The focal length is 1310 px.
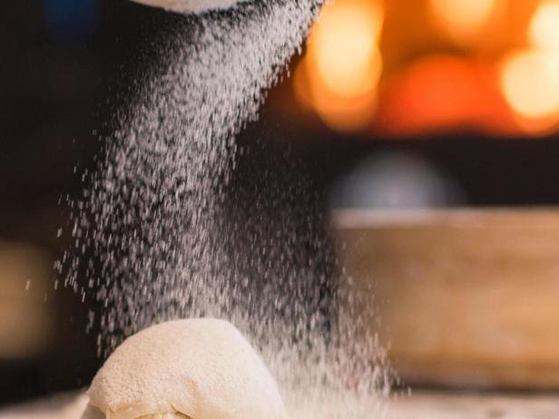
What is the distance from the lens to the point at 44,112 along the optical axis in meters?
3.93

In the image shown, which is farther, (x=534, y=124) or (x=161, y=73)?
(x=534, y=124)

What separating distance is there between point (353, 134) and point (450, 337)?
7.43ft

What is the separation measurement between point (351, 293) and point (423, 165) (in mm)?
2191

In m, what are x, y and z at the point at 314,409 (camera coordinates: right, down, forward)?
(0.03, 0.17, 1.11)

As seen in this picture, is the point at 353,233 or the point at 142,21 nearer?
the point at 353,233

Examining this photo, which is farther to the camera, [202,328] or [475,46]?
[475,46]

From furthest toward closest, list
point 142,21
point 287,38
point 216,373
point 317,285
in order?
1. point 142,21
2. point 317,285
3. point 287,38
4. point 216,373

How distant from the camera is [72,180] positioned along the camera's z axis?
3.78 meters

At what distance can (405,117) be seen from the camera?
3718 mm

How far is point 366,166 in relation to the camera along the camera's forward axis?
3633 mm

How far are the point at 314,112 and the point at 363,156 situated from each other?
196 mm

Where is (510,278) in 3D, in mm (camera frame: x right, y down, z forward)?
(238, 73, 1390)

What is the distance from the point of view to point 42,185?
390 centimetres

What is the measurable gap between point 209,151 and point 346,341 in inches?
10.3

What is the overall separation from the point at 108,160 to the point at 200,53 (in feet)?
0.39

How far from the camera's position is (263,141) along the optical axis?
328 centimetres

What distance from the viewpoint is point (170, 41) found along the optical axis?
1108 millimetres

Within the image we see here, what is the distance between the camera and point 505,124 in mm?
3651

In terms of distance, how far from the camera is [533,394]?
1.37m

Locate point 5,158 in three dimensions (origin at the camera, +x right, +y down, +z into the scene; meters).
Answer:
(-0.84, -0.16, 3.95)

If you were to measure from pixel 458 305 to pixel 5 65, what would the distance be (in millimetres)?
2800

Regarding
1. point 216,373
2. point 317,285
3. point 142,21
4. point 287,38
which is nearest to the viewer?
point 216,373
